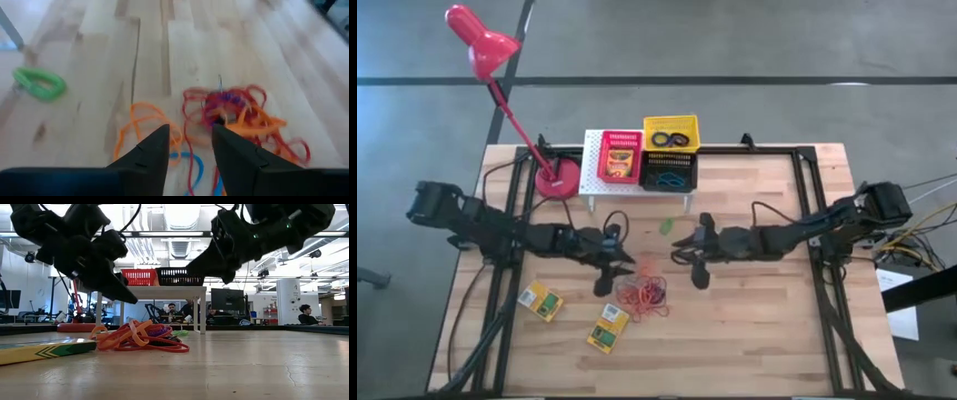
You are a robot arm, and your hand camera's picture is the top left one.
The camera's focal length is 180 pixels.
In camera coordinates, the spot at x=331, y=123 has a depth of 21cm.
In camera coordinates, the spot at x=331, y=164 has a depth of 18cm.
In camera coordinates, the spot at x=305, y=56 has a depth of 28cm.
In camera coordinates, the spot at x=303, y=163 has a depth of 18cm.
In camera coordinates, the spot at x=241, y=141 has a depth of 8cm.
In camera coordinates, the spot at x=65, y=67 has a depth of 22cm.
